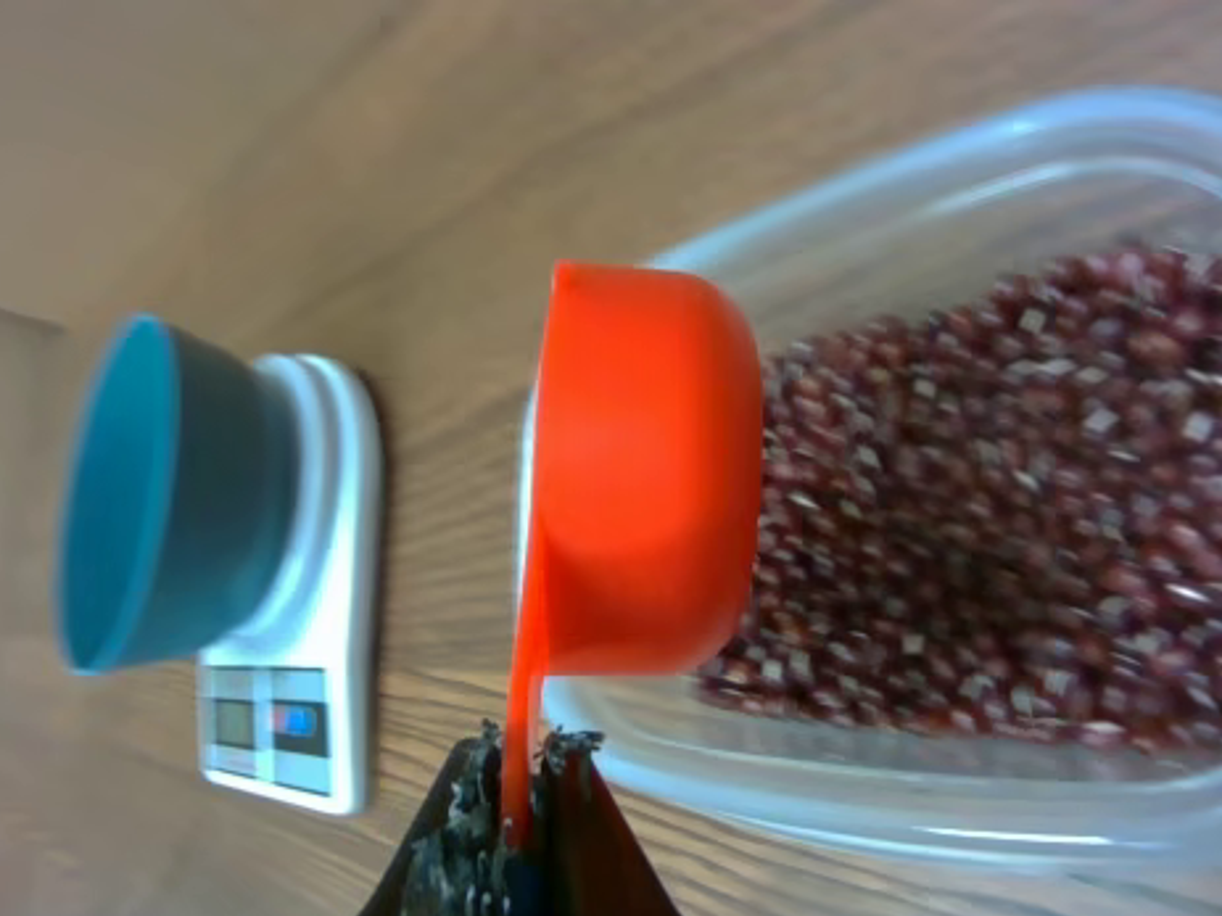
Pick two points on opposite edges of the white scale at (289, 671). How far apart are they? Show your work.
Physical size ≈ 21.0 cm
Edge pixels: (280, 799), (301, 358)
Size in pixels = √((301 − 280)² + (799 − 358)²) = 441 px
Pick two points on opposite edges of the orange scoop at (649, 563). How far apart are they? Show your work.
Physical size ≈ 3.1 cm
Edge pixels: (527, 552), (748, 572)
Size in pixels = √((748 − 527)² + (572 − 552)²) = 222 px
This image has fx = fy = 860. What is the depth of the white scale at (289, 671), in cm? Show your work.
Depth = focal length × physical size ÷ size in pixels = 860 × 21.0 ÷ 441 = 41.0 cm
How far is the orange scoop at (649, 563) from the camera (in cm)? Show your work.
Depth = focal length × physical size ÷ size in pixels = 860 × 3.1 ÷ 222 = 12.0 cm
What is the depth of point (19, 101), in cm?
60.9
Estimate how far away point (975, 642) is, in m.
0.178
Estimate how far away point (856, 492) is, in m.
0.198
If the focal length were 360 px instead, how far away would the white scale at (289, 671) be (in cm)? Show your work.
Depth = focal length × physical size ÷ size in pixels = 360 × 21.0 ÷ 441 = 17.1 cm
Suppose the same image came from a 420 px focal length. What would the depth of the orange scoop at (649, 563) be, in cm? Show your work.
Depth = focal length × physical size ÷ size in pixels = 420 × 3.1 ÷ 222 = 5.9 cm
